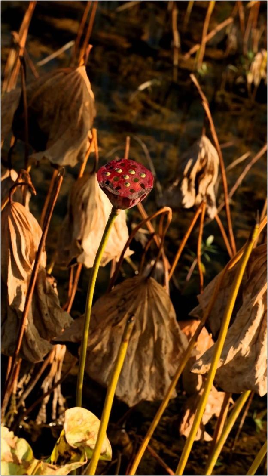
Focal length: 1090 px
Report the depth value at the green lotus stem at pixel (90, 301). Tell me briefly. -> Close to 1.81 m.
How far is it from the red lotus seed pod at pixel (125, 182) over to the dry plant debris at pixel (144, 339)? Tell me briefly. -> About 0.62 m, straight-line.
Is the red lotus seed pod small enough across to fit a 0.1 m opening? -> Yes
Am I right that the dry plant debris at pixel (144, 339) is wider than 0.2 m? -> Yes
Now determine: the red lotus seed pod or the brown stem with thorns at pixel (221, 160), which is farther from the camera? Tell me briefly. -> The brown stem with thorns, I'd say.
